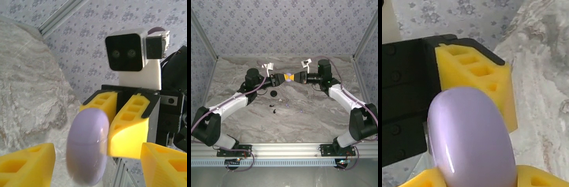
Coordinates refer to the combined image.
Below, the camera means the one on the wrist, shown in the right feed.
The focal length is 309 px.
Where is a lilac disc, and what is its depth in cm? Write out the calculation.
Pixel: (469, 147)
Opposite edges: (442, 174), (514, 155)
Apparent span = √((514 - 442)² + (174 - 155)²) = 74 px
Actual span ≈ 2.0 cm
Depth = focal length · actual span / apparent span = 309 · 2.0 / 74 = 8.4 cm
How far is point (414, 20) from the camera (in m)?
0.70
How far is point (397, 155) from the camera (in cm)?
17.5
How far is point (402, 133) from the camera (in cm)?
17.7
